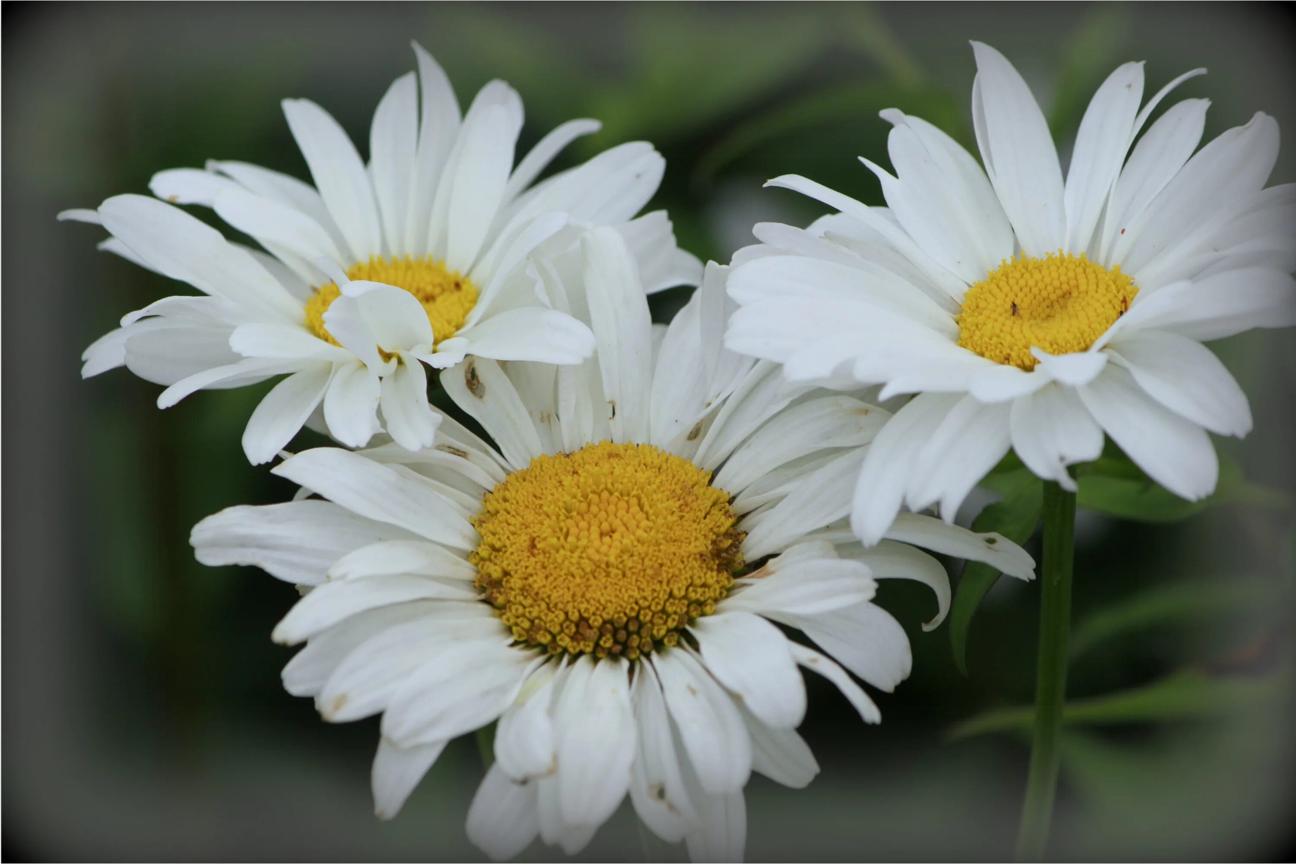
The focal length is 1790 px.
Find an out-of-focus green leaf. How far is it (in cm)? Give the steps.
Position in the image: (1141, 703)
Endpoints: (951, 729), (1283, 680)
Apparent span = sqrt((1283 - 951)**2 + (729 - 680)**2) = 336 px
Actual span ~ 4.0 cm
Distance from the camera = focal length * actual span / apparent span = 1790 * 4.0 / 336 = 21.3 cm
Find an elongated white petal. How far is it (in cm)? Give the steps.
Position in the image: (285, 538)
Endpoints: (189, 540), (410, 535)
Apparent span = sqrt((410 - 189)**2 + (540 - 535)**2) = 221 px
Actual span ~ 2.3 cm
Distance from the camera = focal length * actual span / apparent span = 1790 * 2.3 / 221 = 18.6 cm
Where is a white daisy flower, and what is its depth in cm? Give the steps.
Position in the image: (371, 262)
Endpoints: (86, 355), (656, 184)
Apparent span = sqrt((656 - 86)**2 + (355 - 184)**2) = 595 px
Actual span ~ 7.1 cm
Distance from the camera = focal length * actual span / apparent span = 1790 * 7.1 / 595 = 21.4 cm
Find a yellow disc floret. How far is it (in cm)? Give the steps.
Position in the image: (607, 551)
Endpoints: (472, 561), (741, 535)
Apparent span = sqrt((741 - 472)**2 + (561 - 535)**2) = 270 px
Actual span ~ 2.9 cm
Distance from the camera = focal length * actual span / apparent span = 1790 * 2.9 / 270 = 19.2 cm
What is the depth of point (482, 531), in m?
0.194
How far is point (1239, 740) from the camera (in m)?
0.212
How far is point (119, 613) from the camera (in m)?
0.260
